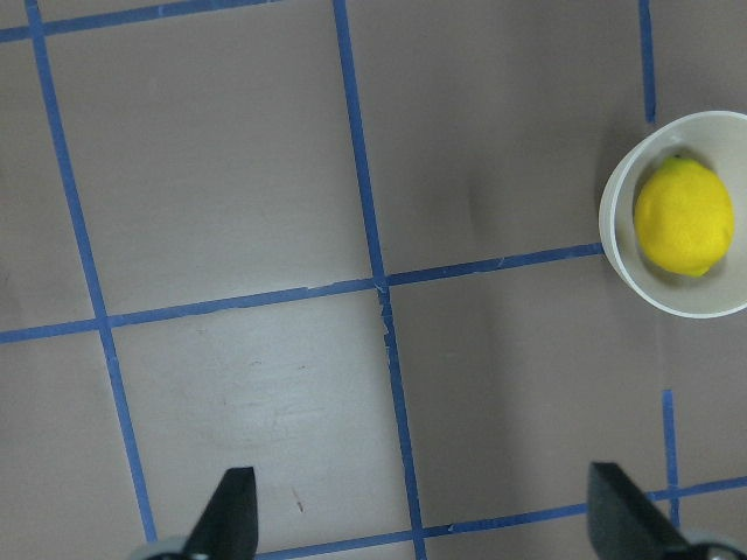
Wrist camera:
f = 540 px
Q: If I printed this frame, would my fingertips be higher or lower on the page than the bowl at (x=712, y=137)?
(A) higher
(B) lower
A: (B)
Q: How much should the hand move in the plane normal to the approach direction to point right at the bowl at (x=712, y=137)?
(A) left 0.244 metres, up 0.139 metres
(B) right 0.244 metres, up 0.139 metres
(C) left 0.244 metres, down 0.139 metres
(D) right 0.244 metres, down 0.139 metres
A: (B)
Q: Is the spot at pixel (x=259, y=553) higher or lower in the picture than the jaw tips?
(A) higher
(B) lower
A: (B)
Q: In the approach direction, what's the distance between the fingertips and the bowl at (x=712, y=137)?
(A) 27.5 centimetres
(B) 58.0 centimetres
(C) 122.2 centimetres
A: (A)
